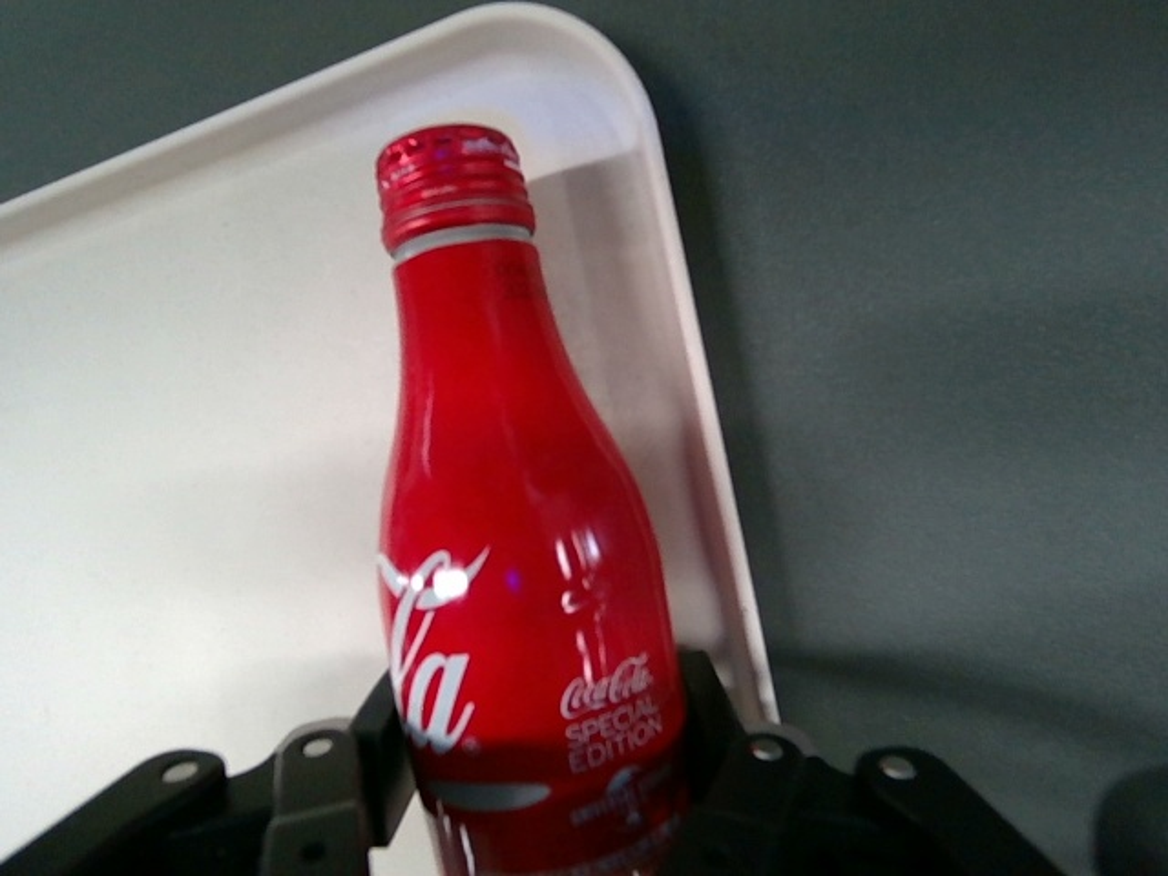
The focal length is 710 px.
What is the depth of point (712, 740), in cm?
11.2
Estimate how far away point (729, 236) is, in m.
0.15
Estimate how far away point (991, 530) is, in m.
0.14
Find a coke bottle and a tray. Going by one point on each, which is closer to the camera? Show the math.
Coke bottle: at (533, 657), depth ≈ 10.7 cm
Tray: at (201, 323), depth ≈ 19.2 cm
Compare the depths: 10.7 < 19.2
Answer: coke bottle
